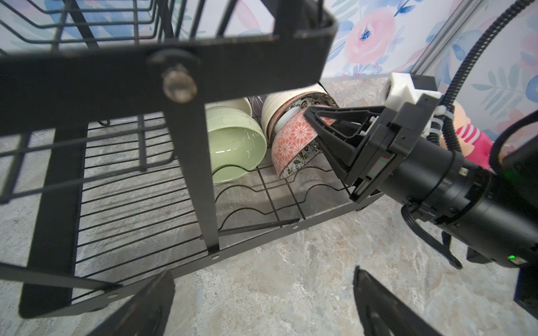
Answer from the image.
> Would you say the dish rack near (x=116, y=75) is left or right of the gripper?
Left
